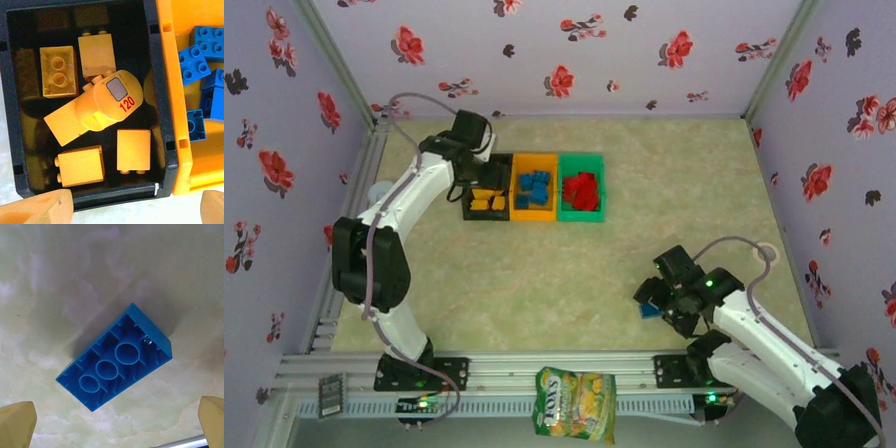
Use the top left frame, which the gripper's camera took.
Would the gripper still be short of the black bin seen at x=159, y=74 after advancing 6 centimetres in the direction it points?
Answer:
Yes.
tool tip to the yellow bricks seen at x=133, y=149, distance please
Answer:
10.4 centimetres.
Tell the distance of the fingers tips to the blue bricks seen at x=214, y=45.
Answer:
18.5 centimetres.
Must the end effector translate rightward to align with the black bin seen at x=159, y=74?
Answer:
Yes.
